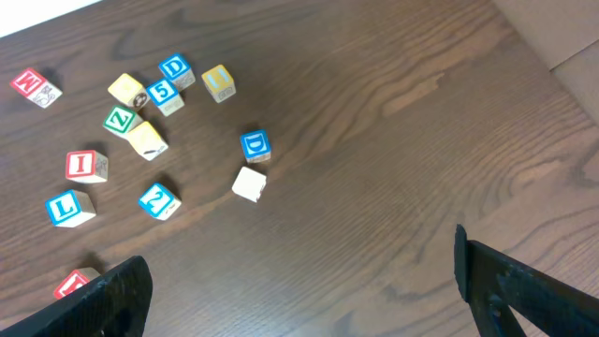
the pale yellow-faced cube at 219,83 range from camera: 39.0 cm
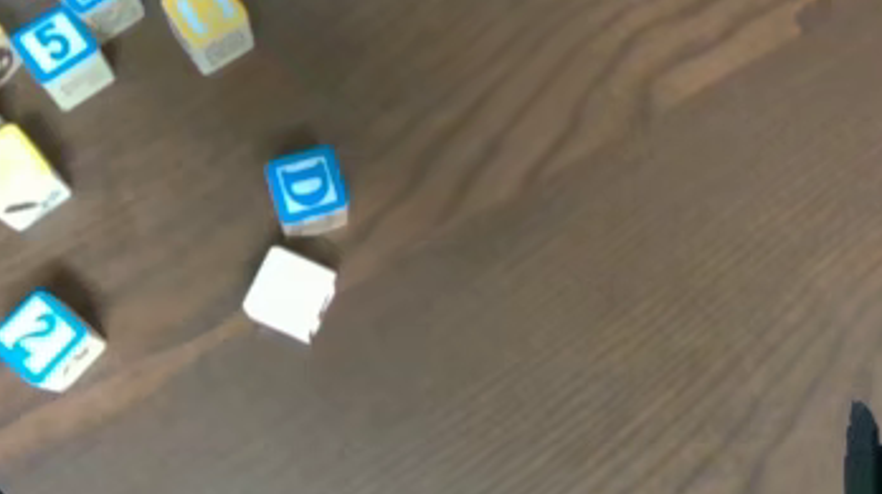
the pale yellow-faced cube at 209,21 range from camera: 39.1 cm
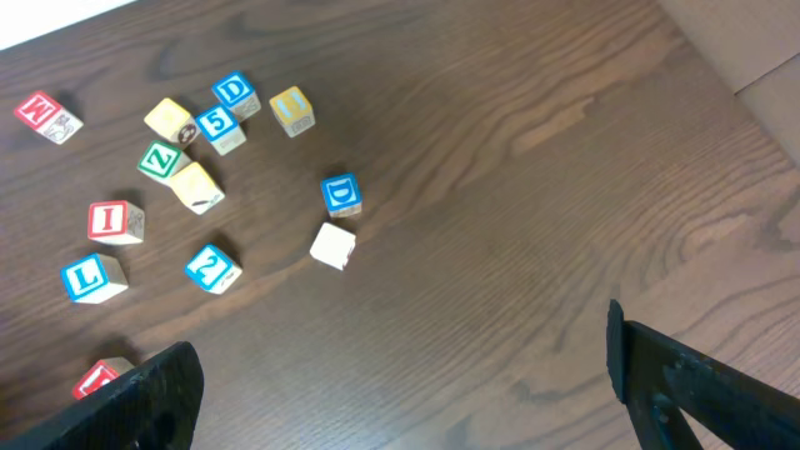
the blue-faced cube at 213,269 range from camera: 34.3 cm
